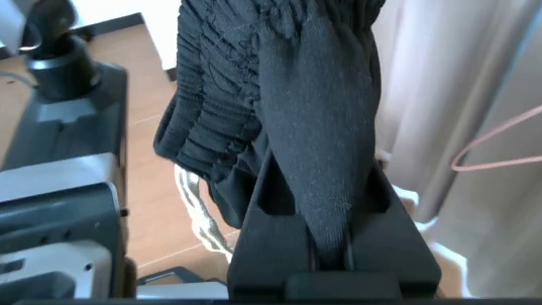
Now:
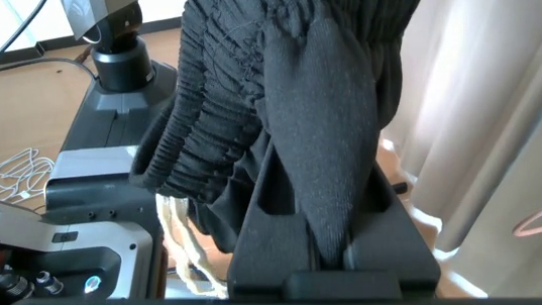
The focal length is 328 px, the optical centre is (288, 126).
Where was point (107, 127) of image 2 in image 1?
[51, 140]
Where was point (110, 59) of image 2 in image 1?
[46, 65]
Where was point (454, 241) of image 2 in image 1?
[431, 212]
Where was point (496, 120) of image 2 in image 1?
[460, 90]
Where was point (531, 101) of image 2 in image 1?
[491, 68]
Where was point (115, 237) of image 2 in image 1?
[68, 259]
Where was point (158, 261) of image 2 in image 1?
[121, 277]
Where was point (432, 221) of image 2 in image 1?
[409, 195]
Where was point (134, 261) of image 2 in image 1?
[91, 283]
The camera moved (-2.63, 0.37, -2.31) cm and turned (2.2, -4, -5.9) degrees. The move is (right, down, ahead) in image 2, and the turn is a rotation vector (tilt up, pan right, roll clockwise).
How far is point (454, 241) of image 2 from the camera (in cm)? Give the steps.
In image 1: (431, 212)
Lens distortion: small
Without the rotation = (431, 212) rotated by (-2.2, 4, 5.9) degrees = (450, 245)
Shift in x = 450 - 454 = -4 px, too small to triangulate
Depth: about 115.1 cm
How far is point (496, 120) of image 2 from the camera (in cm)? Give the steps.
In image 1: (460, 90)
Lens distortion: small
Without the rotation = (460, 90) rotated by (-2.2, 4, 5.9) degrees = (492, 121)
Shift in x = 492 - 496 = -4 px, too small to triangulate
Depth: about 87.1 cm
